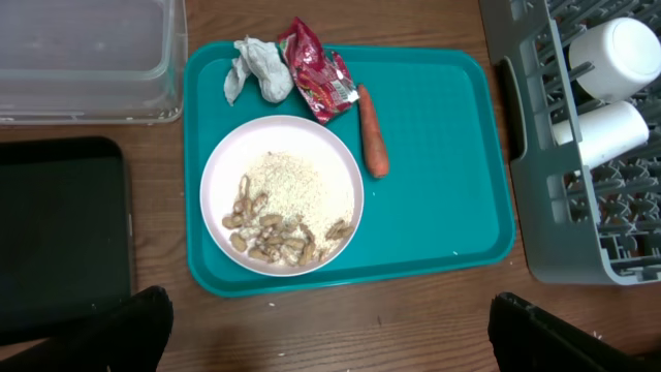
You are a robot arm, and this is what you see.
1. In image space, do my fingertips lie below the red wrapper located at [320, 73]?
yep
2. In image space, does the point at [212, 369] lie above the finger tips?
nope
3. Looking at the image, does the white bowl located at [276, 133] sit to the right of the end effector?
nope
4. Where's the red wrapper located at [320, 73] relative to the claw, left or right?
left
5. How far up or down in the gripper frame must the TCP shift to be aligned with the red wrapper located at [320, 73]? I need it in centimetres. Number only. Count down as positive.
-1.3
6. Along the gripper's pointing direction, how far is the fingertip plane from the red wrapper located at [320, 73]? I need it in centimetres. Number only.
37.6
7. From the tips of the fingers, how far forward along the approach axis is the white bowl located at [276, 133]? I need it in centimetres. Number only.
32.0
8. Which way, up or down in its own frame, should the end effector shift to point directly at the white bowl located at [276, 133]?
down
